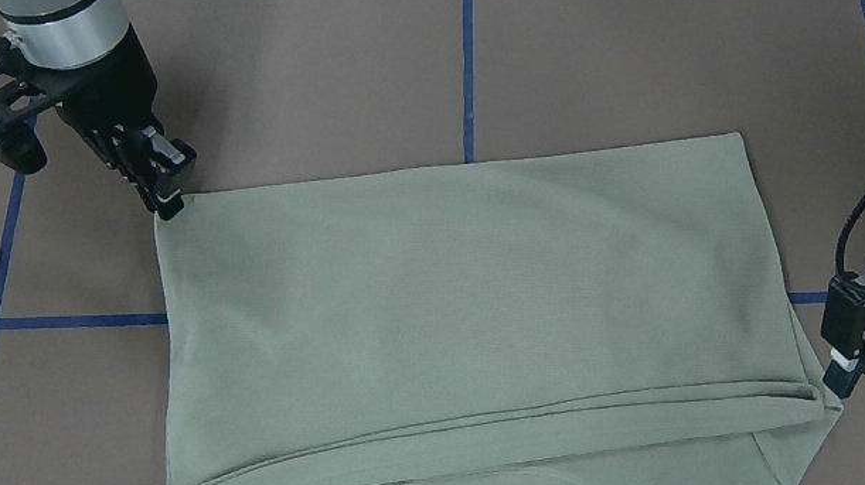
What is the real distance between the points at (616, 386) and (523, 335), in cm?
8.7
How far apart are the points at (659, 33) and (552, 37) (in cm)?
10.4
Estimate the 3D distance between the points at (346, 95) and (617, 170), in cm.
26.4
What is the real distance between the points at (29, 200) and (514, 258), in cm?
42.7
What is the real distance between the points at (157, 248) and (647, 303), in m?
0.417
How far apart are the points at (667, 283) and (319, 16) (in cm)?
42.6
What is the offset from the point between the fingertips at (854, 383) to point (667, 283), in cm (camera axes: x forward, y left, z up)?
11.2, 12.1, 6.1
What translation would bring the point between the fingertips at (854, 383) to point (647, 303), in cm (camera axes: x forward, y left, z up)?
11.2, 13.8, 4.5
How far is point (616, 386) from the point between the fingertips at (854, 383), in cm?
19.0
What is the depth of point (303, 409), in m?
0.783
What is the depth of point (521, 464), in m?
0.774
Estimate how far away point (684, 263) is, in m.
0.827
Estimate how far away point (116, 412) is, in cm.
78.3
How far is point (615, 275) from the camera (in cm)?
83.6
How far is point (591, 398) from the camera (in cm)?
79.6
